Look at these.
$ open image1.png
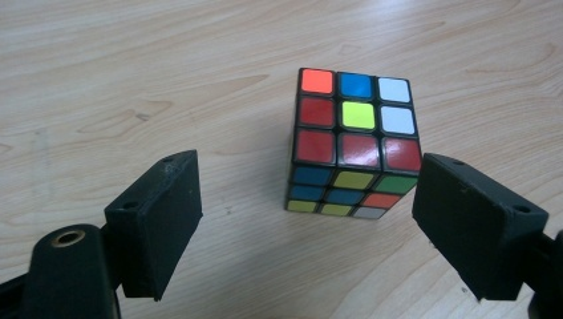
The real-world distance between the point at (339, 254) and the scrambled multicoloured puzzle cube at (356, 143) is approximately 67 mm.
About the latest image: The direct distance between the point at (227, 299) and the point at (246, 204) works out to 51 mm.
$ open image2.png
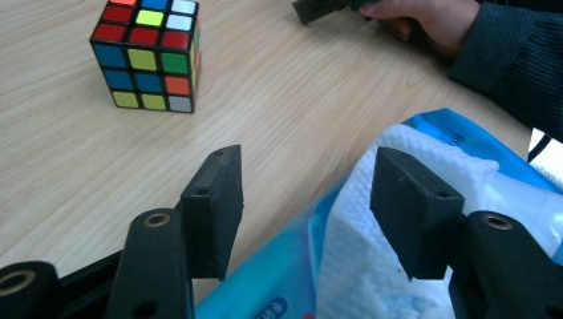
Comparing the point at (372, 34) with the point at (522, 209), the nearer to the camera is the point at (522, 209).
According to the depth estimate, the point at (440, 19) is 273 mm from the camera.
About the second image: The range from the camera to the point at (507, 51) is 263 mm.
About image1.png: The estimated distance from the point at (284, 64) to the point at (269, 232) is 132 mm.
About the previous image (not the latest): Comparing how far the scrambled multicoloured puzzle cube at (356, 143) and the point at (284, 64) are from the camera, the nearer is the scrambled multicoloured puzzle cube at (356, 143).
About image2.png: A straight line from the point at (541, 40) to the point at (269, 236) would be 294 mm long.
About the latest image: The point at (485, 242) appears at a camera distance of 61 mm.
